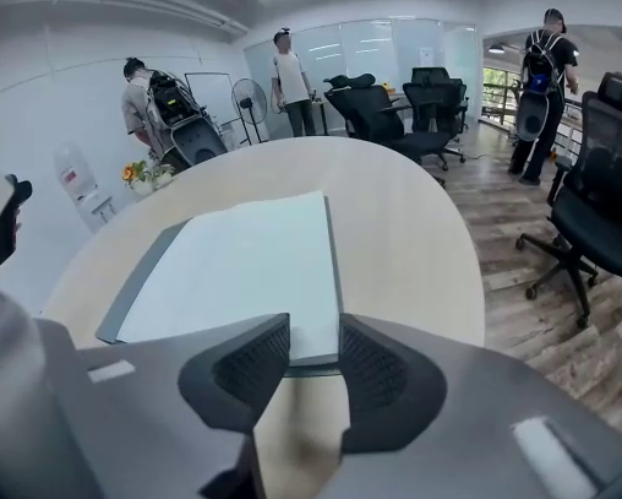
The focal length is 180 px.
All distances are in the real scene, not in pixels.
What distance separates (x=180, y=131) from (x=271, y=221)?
53.72 inches

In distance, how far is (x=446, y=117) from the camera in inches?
46.63

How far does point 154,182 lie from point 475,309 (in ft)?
2.836

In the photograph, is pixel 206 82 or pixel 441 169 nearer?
pixel 441 169

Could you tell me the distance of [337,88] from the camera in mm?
1429

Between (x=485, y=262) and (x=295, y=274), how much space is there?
4.064 feet

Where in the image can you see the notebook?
(239, 271)

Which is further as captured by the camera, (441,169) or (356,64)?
(356,64)

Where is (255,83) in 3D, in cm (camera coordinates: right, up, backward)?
(-95.7, 266.4, -225.2)

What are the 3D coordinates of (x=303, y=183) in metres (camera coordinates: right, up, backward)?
(-0.014, 0.114, -0.304)

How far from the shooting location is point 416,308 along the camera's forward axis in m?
0.125

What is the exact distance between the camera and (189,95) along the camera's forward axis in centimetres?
93.3

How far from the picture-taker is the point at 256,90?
232.7 centimetres

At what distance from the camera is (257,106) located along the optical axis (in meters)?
2.499

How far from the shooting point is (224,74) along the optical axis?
2.281 metres

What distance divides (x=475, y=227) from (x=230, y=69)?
15.379ft

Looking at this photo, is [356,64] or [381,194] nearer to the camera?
[381,194]

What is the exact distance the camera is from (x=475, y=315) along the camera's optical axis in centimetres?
10.6
